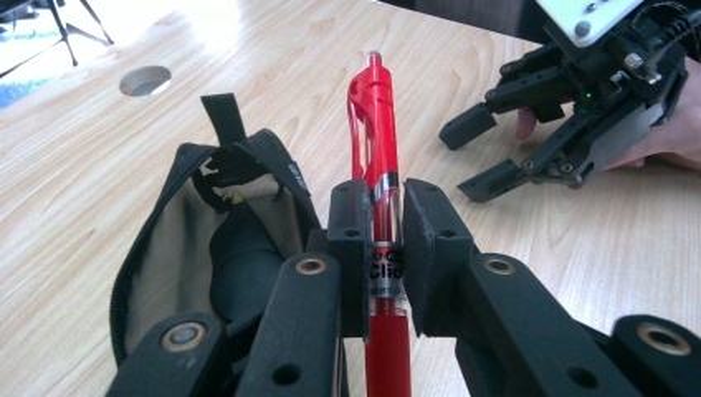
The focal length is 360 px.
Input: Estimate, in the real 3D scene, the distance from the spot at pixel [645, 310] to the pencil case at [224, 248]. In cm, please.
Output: 25.8cm.
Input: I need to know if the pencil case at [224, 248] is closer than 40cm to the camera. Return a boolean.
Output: True
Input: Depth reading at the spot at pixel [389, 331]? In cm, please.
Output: 9.0cm.
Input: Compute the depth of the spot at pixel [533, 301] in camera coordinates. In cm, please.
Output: 6.1cm.
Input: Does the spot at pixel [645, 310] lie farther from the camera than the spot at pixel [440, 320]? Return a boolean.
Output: True
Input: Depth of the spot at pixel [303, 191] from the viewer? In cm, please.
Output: 18.4cm.
